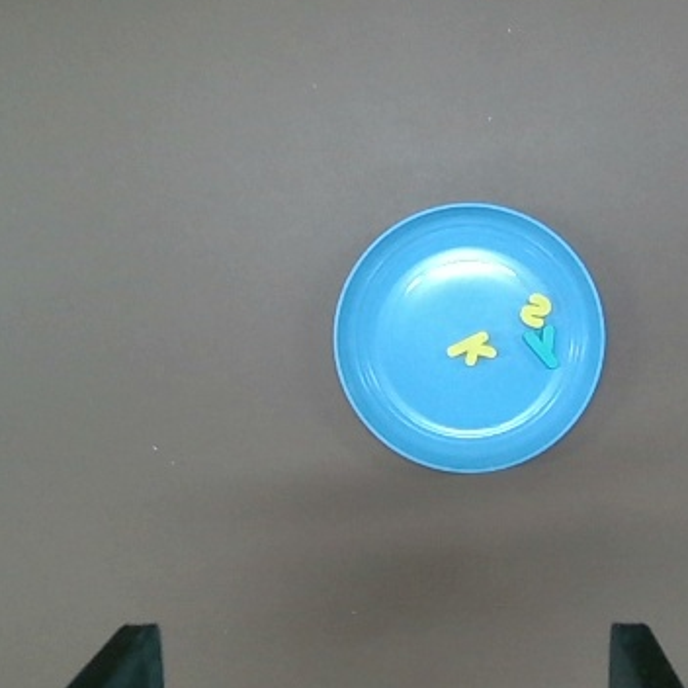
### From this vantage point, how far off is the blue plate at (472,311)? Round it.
roughly 57 centimetres

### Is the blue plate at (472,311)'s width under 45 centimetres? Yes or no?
yes

